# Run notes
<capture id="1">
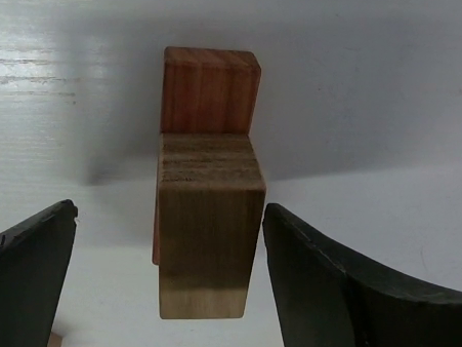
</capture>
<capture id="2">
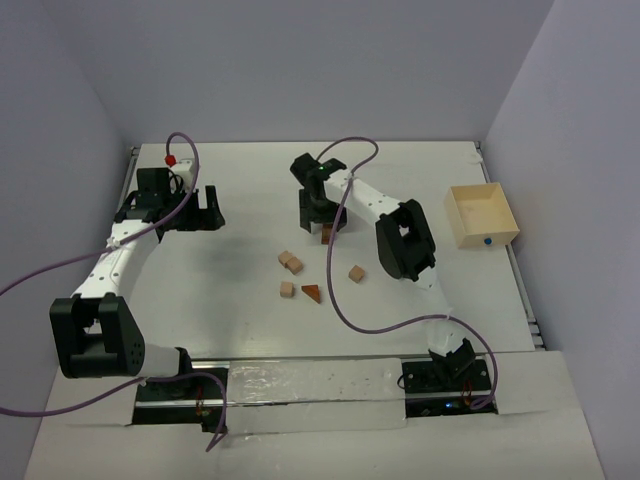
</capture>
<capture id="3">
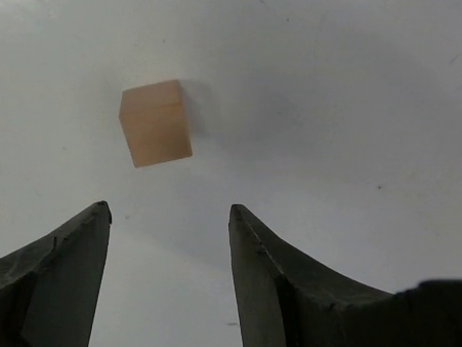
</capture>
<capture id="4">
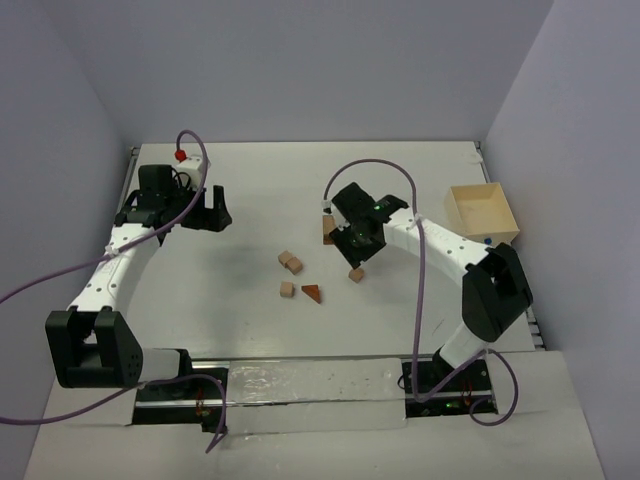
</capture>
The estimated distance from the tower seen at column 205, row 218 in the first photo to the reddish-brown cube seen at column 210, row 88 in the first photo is 4 centimeters.
